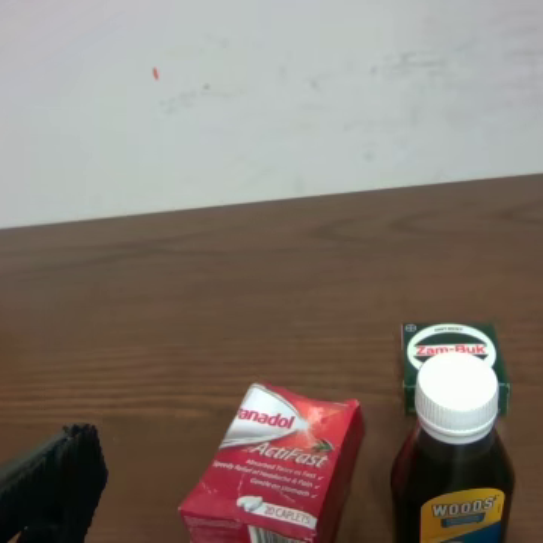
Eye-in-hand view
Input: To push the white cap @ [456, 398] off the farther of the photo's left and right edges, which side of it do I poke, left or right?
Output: Right
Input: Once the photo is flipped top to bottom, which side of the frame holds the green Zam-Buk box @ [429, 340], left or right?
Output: Right
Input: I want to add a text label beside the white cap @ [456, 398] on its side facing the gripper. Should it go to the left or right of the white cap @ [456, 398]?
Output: Left
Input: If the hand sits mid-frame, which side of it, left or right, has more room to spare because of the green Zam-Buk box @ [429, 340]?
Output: Left
